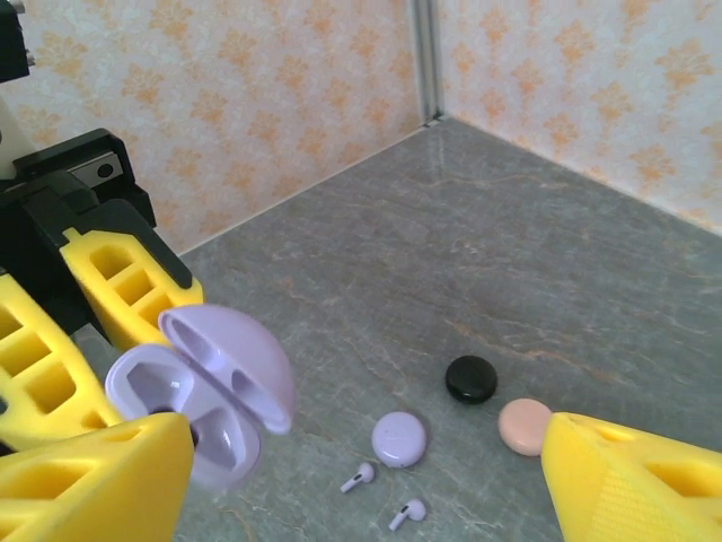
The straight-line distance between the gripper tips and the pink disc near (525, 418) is 33.4 centimetres.
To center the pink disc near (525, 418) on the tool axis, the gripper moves 13.8 centimetres right and 21.3 centimetres down.
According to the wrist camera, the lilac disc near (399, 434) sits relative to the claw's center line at 23.4 centimetres down.
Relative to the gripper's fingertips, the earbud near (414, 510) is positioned 3.9 centimetres right, 25.9 centimetres down and 16.4 centimetres forward.
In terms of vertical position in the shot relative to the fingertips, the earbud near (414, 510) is further down.
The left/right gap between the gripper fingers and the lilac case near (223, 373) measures 4.0 centimetres left.
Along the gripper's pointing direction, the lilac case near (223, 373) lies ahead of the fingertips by 2.9 centimetres.
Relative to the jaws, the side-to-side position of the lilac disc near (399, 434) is 3.0 centimetres right.
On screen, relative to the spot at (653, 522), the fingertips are higher.
